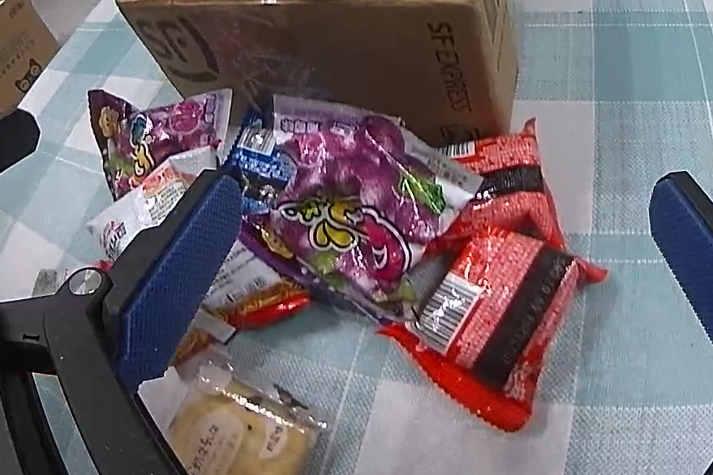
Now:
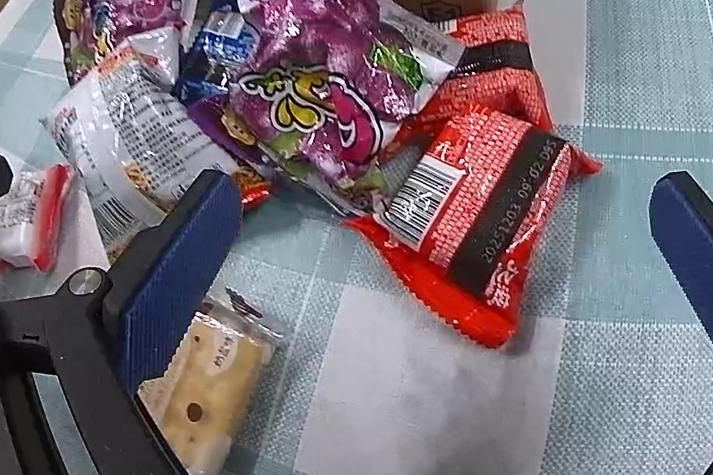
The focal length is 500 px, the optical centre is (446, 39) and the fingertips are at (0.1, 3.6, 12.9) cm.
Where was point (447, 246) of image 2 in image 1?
[470, 352]
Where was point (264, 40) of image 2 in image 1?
[300, 174]
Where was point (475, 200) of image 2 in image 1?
[494, 313]
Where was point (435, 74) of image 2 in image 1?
[457, 201]
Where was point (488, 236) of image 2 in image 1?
[506, 342]
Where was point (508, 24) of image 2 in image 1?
[521, 149]
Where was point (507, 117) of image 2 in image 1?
[521, 238]
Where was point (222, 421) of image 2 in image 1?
out of view
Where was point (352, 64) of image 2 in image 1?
[382, 196]
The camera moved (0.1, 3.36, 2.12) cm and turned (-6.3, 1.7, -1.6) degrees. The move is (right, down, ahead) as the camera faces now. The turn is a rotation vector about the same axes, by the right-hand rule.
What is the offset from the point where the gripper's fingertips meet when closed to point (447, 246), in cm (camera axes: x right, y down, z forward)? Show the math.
In image 1: (470, 352)
Lens distortion: too large to triangulate
Depth ~ 16.0 cm
Right of the camera ~ 0.0 cm
Down from the camera ~ 7.1 cm
From the fingertips = (right, down, depth) - fingertips = (0.0, 7.1, 16.0) - (0.1, 3.6, 12.9) = (-0.1, 3.5, 3.1) cm
Would the fingertips close on that exact spot? no
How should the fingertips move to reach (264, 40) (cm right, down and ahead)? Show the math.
In image 1: (300, 174)
Lens distortion: too large to triangulate
Depth ~ 18.8 cm
Right of the camera ~ -7.2 cm
Down from the camera ~ 0.1 cm
From the fingertips = (right, down, depth) - fingertips = (-7.2, 0.1, 18.8) - (0.1, 3.6, 12.9) = (-7.3, -3.5, 5.9) cm
Would the fingertips close on that exact spot? no
